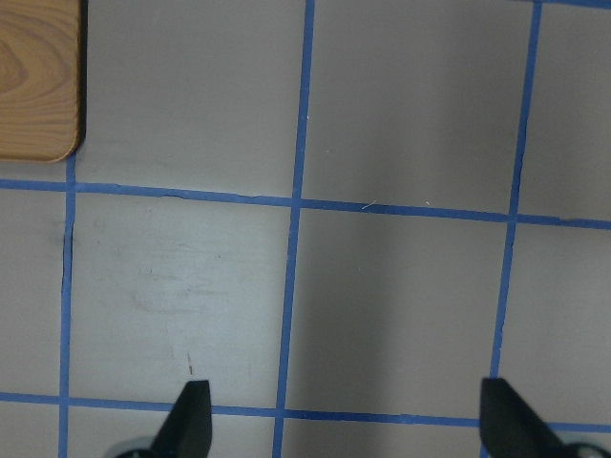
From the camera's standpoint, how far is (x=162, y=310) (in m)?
0.487

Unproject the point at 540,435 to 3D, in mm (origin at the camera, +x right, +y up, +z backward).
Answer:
(58, -52, -110)

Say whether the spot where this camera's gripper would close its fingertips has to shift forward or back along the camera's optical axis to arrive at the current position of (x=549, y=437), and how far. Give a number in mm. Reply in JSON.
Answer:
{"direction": "back", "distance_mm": 50}

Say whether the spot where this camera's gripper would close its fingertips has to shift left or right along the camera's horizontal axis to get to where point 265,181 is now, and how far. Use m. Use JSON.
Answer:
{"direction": "left", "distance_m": 0.059}

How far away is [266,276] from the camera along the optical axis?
0.488 m

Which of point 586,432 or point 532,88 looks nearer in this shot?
point 532,88

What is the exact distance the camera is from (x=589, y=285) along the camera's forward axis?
501 mm

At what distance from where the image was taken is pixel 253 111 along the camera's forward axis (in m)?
0.472

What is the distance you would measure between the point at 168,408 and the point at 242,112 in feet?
1.115

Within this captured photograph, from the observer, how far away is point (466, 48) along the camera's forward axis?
0.474 metres

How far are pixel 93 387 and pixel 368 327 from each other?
12.36 inches

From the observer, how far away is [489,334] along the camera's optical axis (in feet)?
1.645

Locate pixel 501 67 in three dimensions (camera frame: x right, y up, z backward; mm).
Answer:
(208, 174, -477)

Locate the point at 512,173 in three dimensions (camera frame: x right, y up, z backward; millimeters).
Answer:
(223, 61, -487)

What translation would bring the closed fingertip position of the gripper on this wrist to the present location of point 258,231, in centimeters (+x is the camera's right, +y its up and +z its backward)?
(-6.8, 5.5, -32.3)

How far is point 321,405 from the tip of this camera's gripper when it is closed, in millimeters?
370

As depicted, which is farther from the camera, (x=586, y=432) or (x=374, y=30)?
(x=586, y=432)

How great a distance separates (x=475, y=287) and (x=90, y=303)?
0.428 metres

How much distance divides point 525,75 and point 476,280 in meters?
0.229

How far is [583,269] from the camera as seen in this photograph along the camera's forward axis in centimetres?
49.9

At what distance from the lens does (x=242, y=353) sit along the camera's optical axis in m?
0.494

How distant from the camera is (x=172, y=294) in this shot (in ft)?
1.593

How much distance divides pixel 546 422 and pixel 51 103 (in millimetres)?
655

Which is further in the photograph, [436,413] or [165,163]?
[436,413]

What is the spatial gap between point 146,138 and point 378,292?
30.2 centimetres
